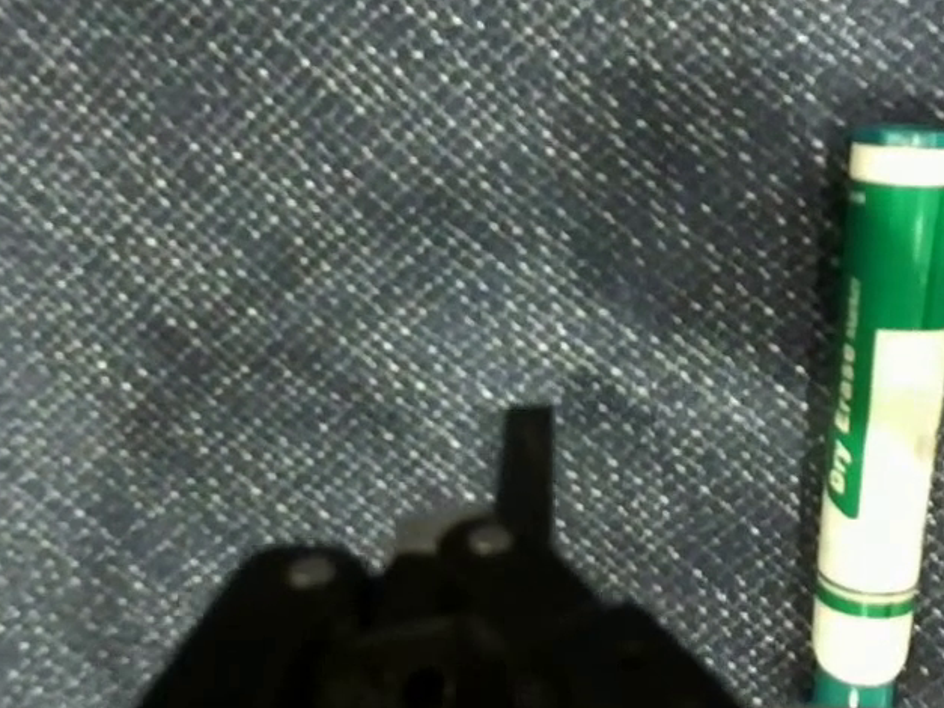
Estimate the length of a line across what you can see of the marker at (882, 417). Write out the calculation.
Physical size ≈ 1.8 cm
Opposite edges: (833, 411), (939, 425)
Apparent size = sqrt((939 - 833)^2 + (425 - 411)^2) = 107 px
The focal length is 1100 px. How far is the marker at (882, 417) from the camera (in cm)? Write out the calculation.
Distance from the camera = focal length * physical size / apparent size = 1100 * 1.8 / 107 = 18.5 cm
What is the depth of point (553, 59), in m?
0.186
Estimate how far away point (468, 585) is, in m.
0.114
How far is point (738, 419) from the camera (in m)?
0.202
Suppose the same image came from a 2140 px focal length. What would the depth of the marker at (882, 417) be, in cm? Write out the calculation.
Distance from the camera = focal length * physical size / apparent size = 2140 * 1.8 / 107 = 36.0 cm
